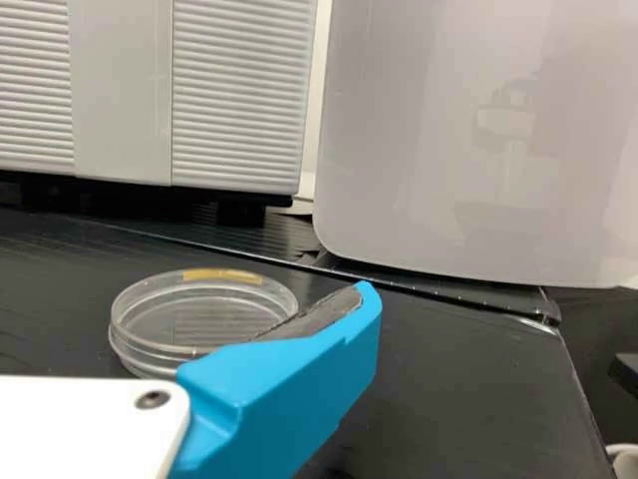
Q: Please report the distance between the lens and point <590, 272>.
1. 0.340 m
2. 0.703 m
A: 1
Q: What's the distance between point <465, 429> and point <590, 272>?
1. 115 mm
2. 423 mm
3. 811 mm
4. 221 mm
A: 4
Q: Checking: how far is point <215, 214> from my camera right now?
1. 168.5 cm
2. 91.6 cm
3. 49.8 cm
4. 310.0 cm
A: 3
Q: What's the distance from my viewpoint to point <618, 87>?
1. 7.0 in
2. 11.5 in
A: 2
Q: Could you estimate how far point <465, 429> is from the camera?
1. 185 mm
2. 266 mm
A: 1
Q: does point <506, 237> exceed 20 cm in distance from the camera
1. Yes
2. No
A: 1
